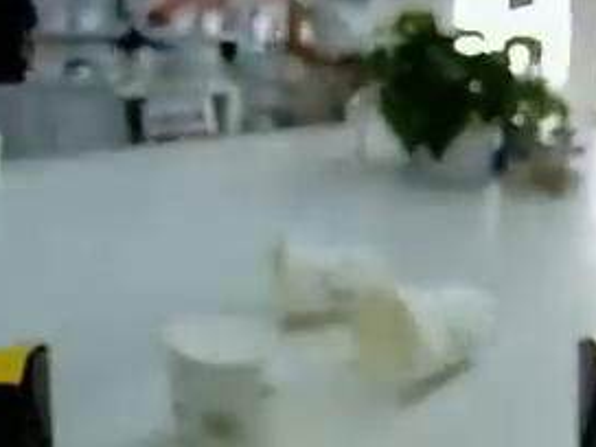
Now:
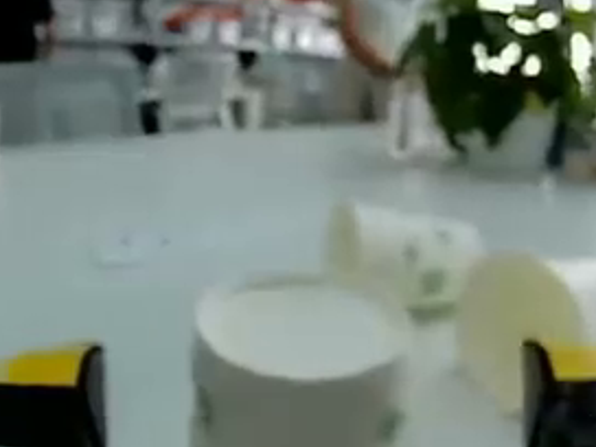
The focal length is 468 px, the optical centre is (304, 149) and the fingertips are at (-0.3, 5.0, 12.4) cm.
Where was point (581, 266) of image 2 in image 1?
[445, 291]
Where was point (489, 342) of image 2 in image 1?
[375, 345]
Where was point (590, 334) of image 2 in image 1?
[431, 352]
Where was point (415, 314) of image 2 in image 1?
[331, 321]
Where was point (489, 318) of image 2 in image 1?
[374, 328]
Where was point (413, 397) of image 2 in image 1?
[325, 389]
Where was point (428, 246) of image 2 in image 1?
[339, 274]
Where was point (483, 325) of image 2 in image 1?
[371, 332]
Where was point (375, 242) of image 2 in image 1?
[298, 270]
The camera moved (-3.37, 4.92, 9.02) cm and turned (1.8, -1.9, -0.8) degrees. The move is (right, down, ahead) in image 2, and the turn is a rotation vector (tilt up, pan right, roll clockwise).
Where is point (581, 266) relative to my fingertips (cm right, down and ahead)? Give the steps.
Match in image 1: (445, 291)
Lens distortion: too large to triangulate
Depth ≈ 18.6 cm
Right of the camera ≈ 12.9 cm
Down from the camera ≈ 5.4 cm
From the fingertips = (right, down, depth) - fingertips = (12.9, 5.4, 18.6) - (-0.3, 5.0, 12.4) = (13.2, 0.4, 6.2) cm
Is that point where the fingertips would close? no
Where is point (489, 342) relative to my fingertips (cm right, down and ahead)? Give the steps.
Match in image 1: (375, 345)
Lens distortion: too large to triangulate
Depth ≈ 19.4 cm
Right of the camera ≈ 8.7 cm
Down from the camera ≈ 9.1 cm
From the fingertips = (right, down, depth) - fingertips = (8.7, 9.1, 19.4) - (-0.3, 5.0, 12.4) = (9.0, 4.1, 7.0) cm
Is that point where the fingertips would close? no
